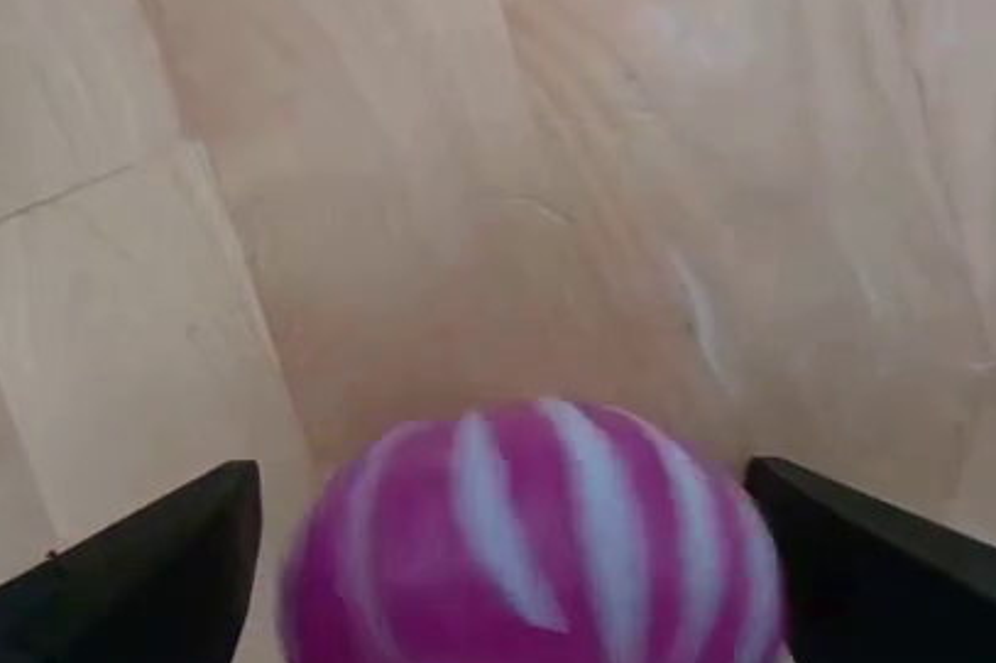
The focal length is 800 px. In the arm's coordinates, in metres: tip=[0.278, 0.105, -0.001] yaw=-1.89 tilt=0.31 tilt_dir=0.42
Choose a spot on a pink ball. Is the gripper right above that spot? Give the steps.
Pink ball: pixel (532, 620)
Going straight down, the gripper lands at: (500, 490)
Offset right in the picture ~ 0.008 m
Offset up in the picture ~ -0.002 m
Picture right, in the arm's axes = (cos(yaw), sin(yaw)) = (cos(-1.89), sin(-1.89)) = (-0.314, -0.949)
Picture up, in the arm's axes = (-sin(yaw), cos(yaw)) = (0.949, -0.314)
Move = offset right * picture right + offset up * picture up = 0.008 * (-0.314, -0.949) + (-0.002) * (0.949, -0.314) = (-0.004, -0.007) m
Goal = tip + move = (0.278, 0.105) + (-0.004, -0.007) = (0.274, 0.098) m
Length of the move = sqrt((-0.004)**2 + (-0.007)**2) = 0.008 m
Lined up (within 0.02 m)? 0.008 < 0.02, so yes
